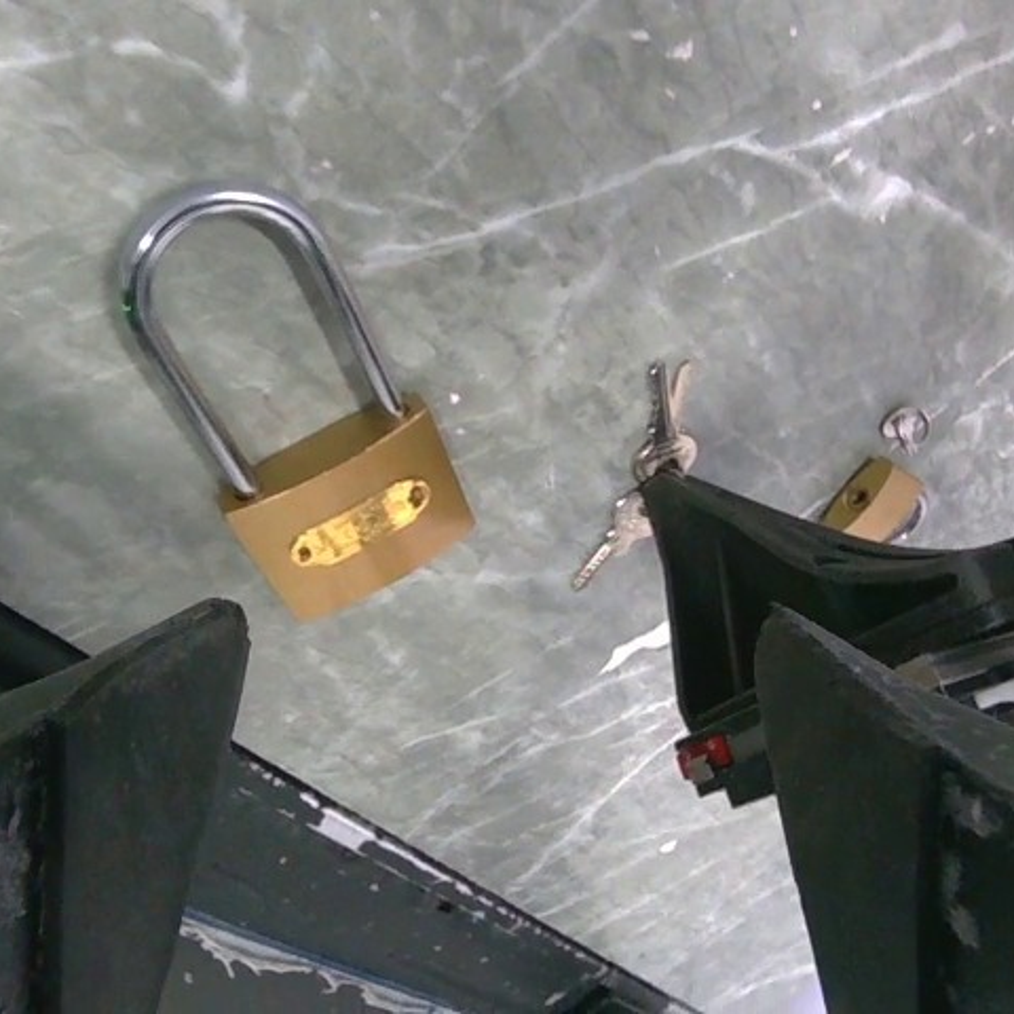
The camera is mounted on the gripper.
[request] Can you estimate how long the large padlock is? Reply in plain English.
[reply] Approximately 0.11m.
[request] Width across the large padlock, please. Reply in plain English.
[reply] My estimate is 0.05m.
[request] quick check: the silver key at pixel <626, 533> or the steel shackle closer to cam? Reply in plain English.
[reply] The steel shackle, by the look of it.
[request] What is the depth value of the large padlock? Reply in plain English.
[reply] Roughly 0.23m.
